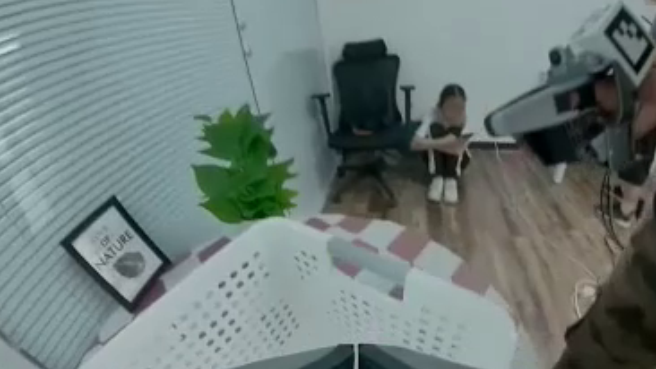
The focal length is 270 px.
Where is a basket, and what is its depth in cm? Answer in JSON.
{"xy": [284, 291], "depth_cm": 33.0}
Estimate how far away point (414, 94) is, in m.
2.100
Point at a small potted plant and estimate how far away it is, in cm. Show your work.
Location: (244, 188)
Opposite edges: (194, 174), (275, 158)
Apparent size = √((275 - 194)² + (174 - 158)²) = 83 px
Real size ≈ 15.2 cm
Depth = focal length × real size / apparent size = 270 × 15.2 / 83 = 49.4 cm
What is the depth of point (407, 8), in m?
1.710
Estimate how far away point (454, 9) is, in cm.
168.1
